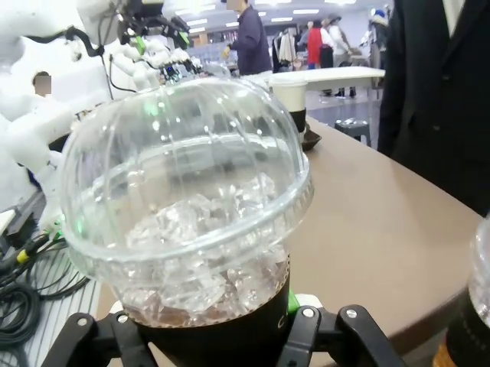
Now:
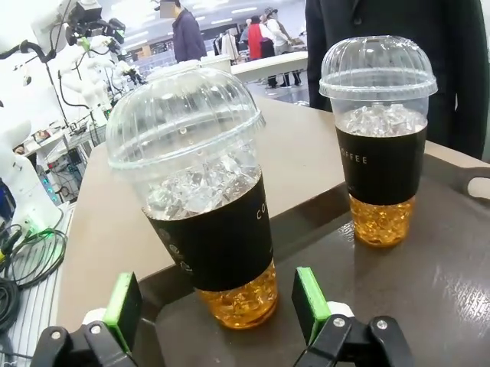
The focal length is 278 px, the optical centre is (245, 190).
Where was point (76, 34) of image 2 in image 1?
[129, 31]
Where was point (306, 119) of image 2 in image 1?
[385, 176]
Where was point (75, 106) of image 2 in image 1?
[124, 90]
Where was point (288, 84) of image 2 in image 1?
[343, 94]
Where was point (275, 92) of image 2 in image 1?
[328, 100]
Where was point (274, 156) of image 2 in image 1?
[352, 230]
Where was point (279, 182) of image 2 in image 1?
[358, 276]
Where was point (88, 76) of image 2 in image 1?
[141, 60]
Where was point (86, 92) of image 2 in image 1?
[138, 77]
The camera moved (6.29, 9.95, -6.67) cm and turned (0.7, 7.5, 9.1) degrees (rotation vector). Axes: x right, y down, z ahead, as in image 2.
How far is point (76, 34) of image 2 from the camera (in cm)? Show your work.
Match in image 1: (129, 31)
Lens distortion: too large to triangulate
Estimated depth: about 47.7 cm
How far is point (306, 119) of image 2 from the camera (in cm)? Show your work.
Match in image 1: (385, 176)
Lens distortion: too large to triangulate
Estimated depth: about 59.8 cm
